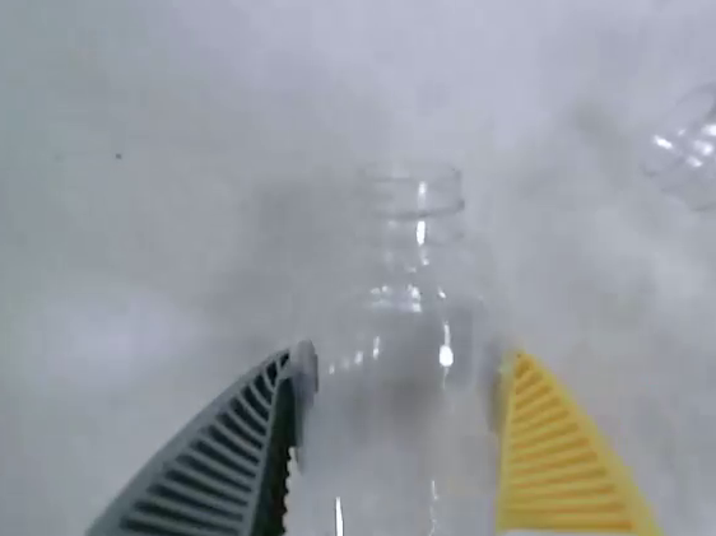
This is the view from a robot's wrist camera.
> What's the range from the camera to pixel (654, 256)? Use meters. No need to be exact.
roughly 0.14 meters
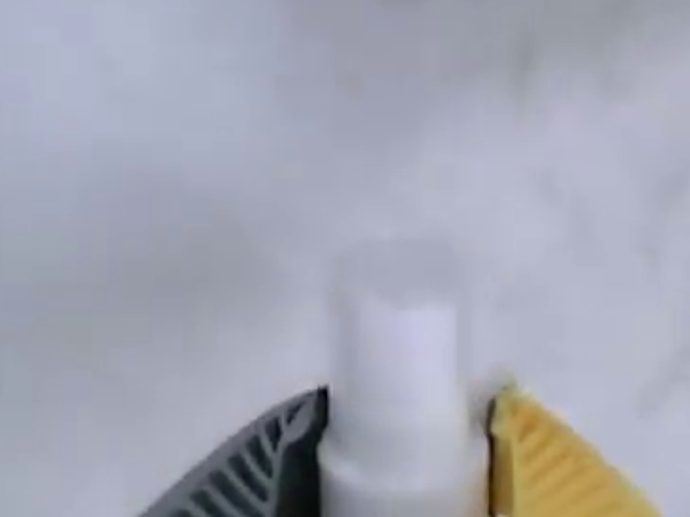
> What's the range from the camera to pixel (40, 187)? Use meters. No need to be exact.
roughly 0.22 meters
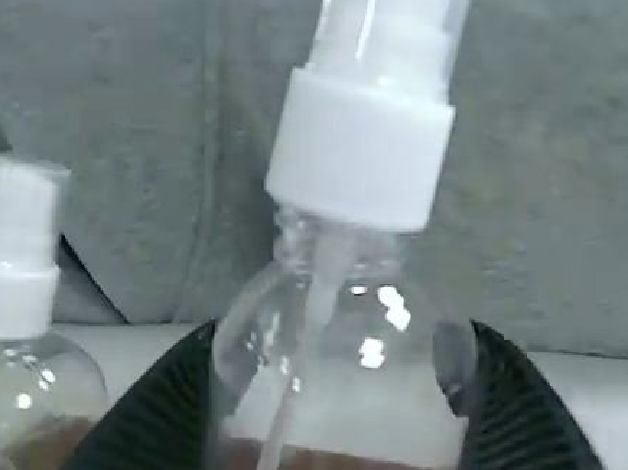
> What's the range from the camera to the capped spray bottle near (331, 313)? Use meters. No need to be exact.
roughly 0.11 meters
